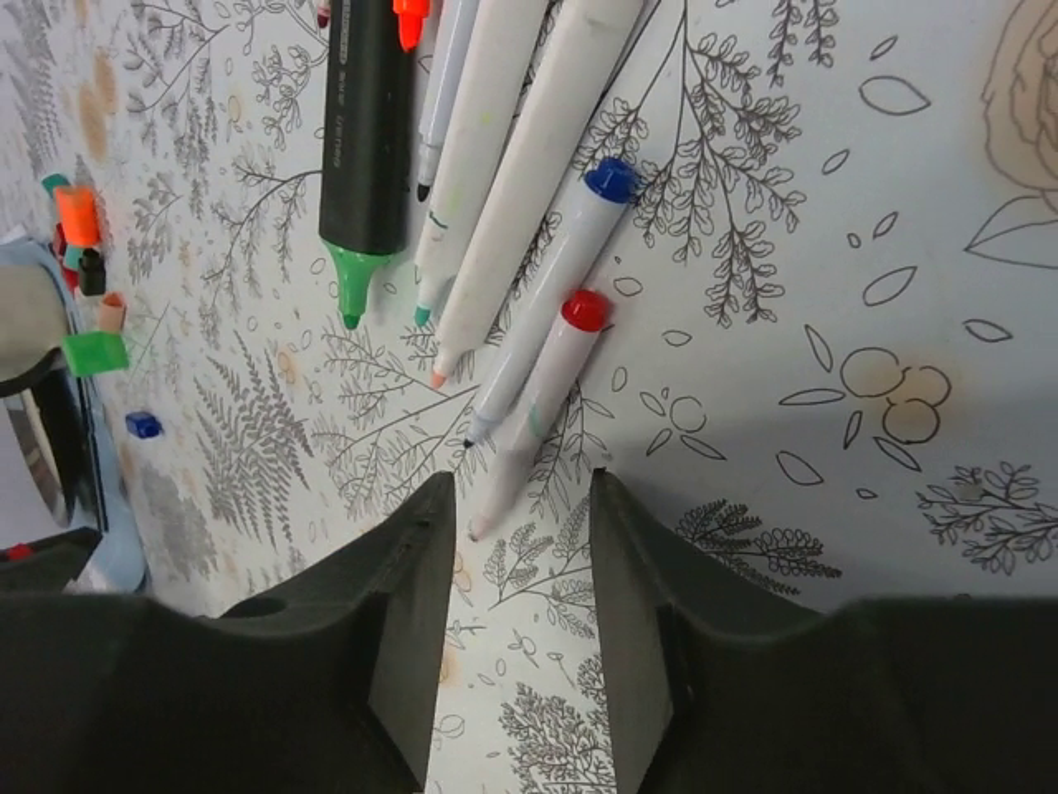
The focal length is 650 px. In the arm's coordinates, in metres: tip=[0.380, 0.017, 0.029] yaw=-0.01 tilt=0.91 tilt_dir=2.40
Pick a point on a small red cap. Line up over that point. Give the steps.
Small red cap: pixel (586, 310)
Spot straight below the gripper: (570, 467)
Gap right in the picture ≈ 0.010 m
Gap up in the picture ≈ 0.041 m
Picture right, in the arm's axes = (cos(yaw), sin(yaw)) = (cos(-0.01), sin(-0.01)) = (1.000, -0.010)
Picture up, in the arm's axes = (-sin(yaw), cos(yaw)) = (0.010, 1.000)
Move = gap right * picture right + gap up * picture up = 0.010 * (1.000, -0.010) + 0.041 * (0.010, 1.000) = (0.010, 0.041) m
Goal = tip + move = (0.380, 0.017) + (0.010, 0.041) = (0.390, 0.058) m
Length of the move = sqrt(0.010^2 + 0.041^2) = 0.042 m
Lined up to begin with (within 0.02 m)? 0.042 >= 0.02, so no
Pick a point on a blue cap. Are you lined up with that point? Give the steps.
Blue cap: pixel (612, 181)
Spot straight below the gripper: (570, 467)
Gap right in the picture ≈ 0.016 m
Gap up in the picture ≈ 0.066 m
Picture right, in the arm's axes = (cos(yaw), sin(yaw)) = (cos(-0.01), sin(-0.01)) = (1.000, -0.010)
Picture up, in the arm's axes = (-sin(yaw), cos(yaw)) = (0.010, 1.000)
Move = gap right * picture right + gap up * picture up = 0.016 * (1.000, -0.010) + 0.066 * (0.010, 1.000) = (0.017, 0.066) m
Goal = tip + move = (0.380, 0.017) + (0.017, 0.066) = (0.397, 0.083) m
Length of the move = sqrt(0.017^2 + 0.066^2) = 0.068 m
Lined up (within 0.02 m)? 0.068 >= 0.02, so no
